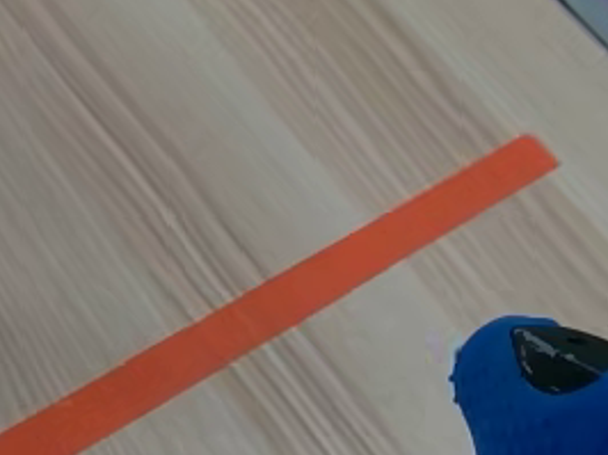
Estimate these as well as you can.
which nearer pixel (494, 74) vs pixel (220, 232) - Pixel (220, 232).
which nearer pixel (72, 220) vs pixel (476, 115) - Pixel (72, 220).
which nearer pixel (593, 126) vs pixel (275, 284) - Pixel (275, 284).
viewer distance to pixel (460, 177) - 38 cm.
direct distance pixel (494, 74)–pixel (460, 177) - 6 cm.
